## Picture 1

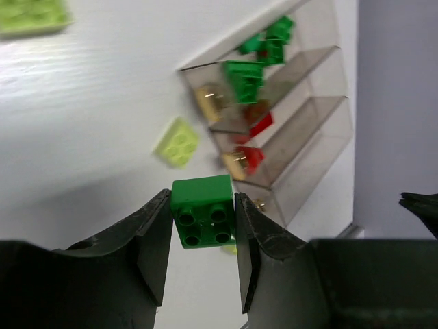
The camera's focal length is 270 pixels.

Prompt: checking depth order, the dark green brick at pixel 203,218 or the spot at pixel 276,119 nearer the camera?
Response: the dark green brick at pixel 203,218

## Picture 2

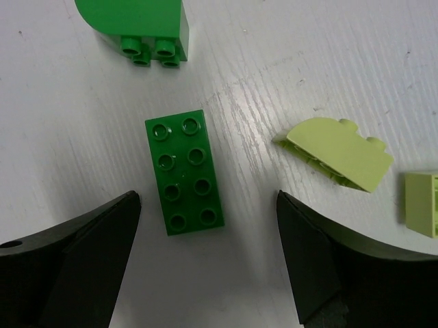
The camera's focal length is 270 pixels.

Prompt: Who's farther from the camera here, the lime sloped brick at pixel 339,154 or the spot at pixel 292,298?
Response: the spot at pixel 292,298

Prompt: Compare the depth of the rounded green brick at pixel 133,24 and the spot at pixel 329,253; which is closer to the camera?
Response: the spot at pixel 329,253

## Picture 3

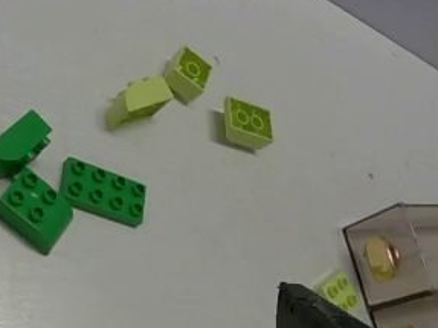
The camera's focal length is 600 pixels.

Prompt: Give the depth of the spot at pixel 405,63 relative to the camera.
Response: 79.4 cm

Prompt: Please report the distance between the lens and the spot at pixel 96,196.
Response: 41.1 cm

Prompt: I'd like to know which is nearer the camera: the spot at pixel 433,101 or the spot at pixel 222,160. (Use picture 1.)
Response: the spot at pixel 222,160

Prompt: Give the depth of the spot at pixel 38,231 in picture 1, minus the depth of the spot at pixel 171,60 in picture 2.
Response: 9.0 cm

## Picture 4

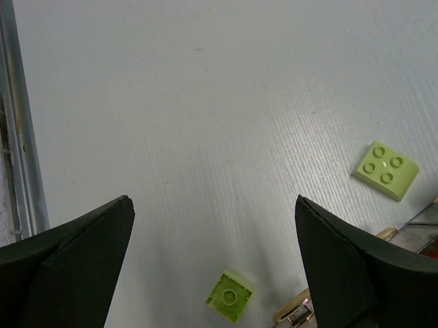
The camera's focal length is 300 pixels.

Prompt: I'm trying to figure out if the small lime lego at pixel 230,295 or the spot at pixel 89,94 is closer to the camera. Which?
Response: the small lime lego at pixel 230,295

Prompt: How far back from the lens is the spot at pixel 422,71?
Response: 27.8 cm

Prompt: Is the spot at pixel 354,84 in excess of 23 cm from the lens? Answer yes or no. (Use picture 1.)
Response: yes

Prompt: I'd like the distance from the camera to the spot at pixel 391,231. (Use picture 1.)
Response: 67.3 cm

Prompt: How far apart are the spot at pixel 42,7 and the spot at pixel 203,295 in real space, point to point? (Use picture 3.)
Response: 25.3 cm

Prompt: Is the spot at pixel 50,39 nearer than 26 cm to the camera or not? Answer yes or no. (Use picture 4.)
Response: no

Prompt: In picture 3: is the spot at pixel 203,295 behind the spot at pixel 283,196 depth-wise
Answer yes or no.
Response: no

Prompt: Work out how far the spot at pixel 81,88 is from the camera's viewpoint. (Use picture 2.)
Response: 14.7 cm

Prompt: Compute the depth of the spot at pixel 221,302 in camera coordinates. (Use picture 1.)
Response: 39.7 cm

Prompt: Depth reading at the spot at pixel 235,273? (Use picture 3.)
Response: 47.4 cm

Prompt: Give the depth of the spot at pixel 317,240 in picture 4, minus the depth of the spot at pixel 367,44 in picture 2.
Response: -3.2 cm

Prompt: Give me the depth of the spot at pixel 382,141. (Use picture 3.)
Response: 68.7 cm

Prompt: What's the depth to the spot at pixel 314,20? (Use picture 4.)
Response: 30.6 cm

